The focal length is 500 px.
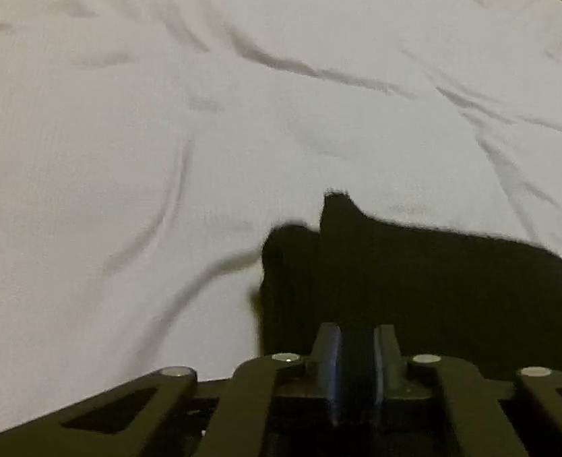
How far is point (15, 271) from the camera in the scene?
24.4 cm

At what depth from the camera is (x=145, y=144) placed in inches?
13.68

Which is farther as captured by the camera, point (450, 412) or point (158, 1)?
point (158, 1)

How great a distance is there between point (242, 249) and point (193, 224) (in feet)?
0.12

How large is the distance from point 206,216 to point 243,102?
15.7 centimetres

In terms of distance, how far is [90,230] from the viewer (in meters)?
0.28

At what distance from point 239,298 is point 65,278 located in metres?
0.09

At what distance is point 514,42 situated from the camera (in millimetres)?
818

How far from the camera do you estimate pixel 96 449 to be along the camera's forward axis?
0.07 metres

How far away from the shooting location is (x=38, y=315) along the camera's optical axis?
22.6 centimetres

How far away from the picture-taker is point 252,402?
0.281 feet

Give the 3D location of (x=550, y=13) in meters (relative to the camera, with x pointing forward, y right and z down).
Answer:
(0.983, 0.621, -0.513)

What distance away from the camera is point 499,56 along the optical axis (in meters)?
0.73

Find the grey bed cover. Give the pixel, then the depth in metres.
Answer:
(169, 107), 0.387 metres

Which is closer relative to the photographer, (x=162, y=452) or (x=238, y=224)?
(x=162, y=452)

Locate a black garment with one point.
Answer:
(439, 295)

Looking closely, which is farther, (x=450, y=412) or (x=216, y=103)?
(x=216, y=103)

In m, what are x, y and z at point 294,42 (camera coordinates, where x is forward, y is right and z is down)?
(0.549, 0.010, -0.212)

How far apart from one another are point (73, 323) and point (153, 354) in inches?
1.71
